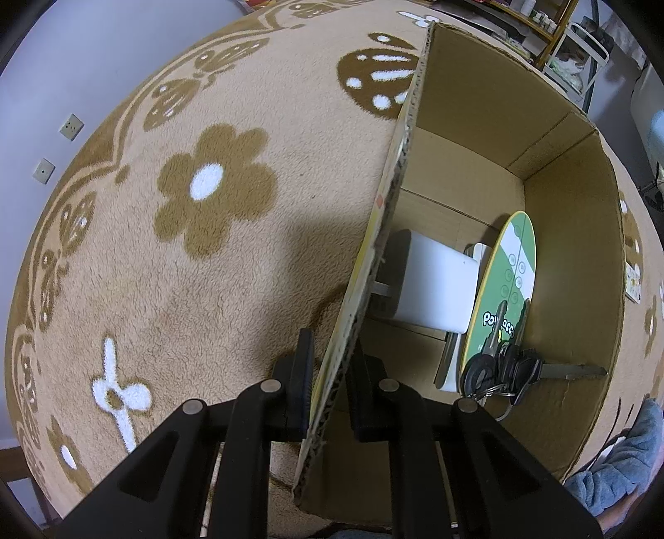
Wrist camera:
Which is the more distant of the white block near 436,286 and the open cardboard box near 399,174? Reply in plain English.
The white block is further away.

Is the green oval board near 508,282 nearer than 30 centimetres to the camera or not? Return a boolean.
true

Of the spot at 156,154 and the spot at 172,375, which lies nearer to the camera? Reply in plain English.
The spot at 172,375.

